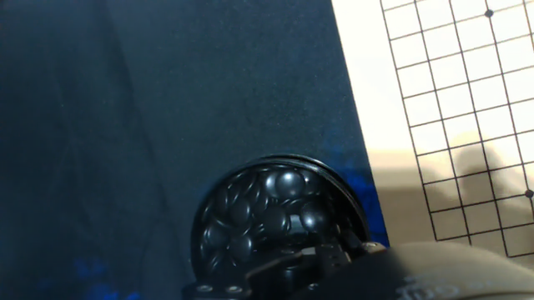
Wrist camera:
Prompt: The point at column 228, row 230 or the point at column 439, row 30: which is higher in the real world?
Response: the point at column 228, row 230

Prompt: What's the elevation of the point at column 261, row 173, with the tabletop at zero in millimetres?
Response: about 39 mm

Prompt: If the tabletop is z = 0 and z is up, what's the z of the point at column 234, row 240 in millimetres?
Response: about 41 mm

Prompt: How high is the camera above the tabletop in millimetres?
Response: about 305 mm

